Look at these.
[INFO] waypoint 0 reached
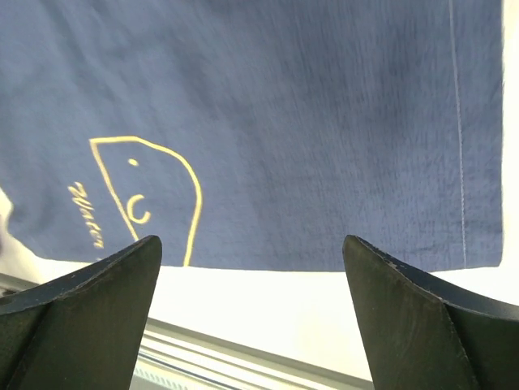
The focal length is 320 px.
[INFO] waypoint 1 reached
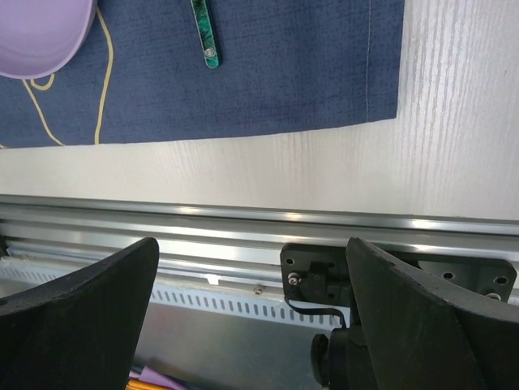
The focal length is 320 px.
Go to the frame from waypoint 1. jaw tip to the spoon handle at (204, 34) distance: 164 mm
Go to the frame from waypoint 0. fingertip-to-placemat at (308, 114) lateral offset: Right 37 mm
